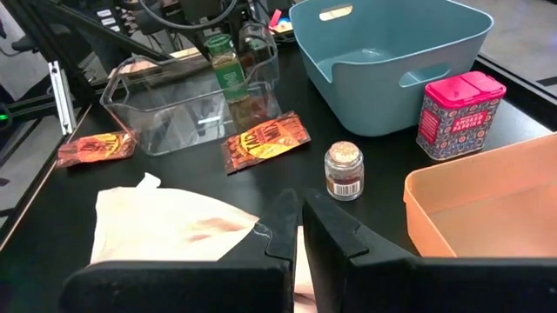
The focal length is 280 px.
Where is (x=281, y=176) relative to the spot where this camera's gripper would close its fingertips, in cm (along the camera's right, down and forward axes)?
(-0.5, 1.1, 25.1)

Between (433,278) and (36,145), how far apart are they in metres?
3.044

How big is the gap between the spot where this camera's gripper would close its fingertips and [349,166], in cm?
18.3

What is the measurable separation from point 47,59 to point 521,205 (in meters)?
0.799

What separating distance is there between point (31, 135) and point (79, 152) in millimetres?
2725

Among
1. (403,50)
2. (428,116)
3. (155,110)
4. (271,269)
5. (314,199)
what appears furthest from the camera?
(403,50)

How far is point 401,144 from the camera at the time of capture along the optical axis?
0.360 metres

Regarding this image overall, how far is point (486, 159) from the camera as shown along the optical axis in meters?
0.245

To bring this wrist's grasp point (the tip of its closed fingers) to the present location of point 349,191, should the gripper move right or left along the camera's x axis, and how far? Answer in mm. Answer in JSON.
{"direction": "right", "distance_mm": 67}

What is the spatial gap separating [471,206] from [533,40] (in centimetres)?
257.5

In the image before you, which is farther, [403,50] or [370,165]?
[403,50]

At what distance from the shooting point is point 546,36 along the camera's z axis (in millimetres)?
2037

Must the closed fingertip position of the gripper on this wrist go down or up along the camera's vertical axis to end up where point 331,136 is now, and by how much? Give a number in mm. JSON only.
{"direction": "up", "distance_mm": 43}

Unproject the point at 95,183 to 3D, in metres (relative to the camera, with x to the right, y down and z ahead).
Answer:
(-0.276, 0.045, 0.425)

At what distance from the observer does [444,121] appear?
0.294 m

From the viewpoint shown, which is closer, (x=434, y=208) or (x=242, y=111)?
(x=434, y=208)

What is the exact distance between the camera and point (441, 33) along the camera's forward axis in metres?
0.392

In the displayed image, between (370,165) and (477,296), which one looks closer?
(477,296)

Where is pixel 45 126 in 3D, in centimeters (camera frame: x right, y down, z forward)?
(-211.2, -24.7, 254.9)

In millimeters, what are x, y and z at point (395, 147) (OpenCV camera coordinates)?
(151, -8, 360)

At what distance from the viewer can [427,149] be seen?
337 millimetres

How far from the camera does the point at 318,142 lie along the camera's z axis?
0.395 m

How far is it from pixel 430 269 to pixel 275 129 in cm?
37.5

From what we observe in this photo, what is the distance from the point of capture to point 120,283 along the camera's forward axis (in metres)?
0.033

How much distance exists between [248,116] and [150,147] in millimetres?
157

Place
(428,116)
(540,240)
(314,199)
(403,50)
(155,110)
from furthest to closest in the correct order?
1. (403,50)
2. (155,110)
3. (428,116)
4. (540,240)
5. (314,199)

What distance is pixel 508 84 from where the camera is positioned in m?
0.388
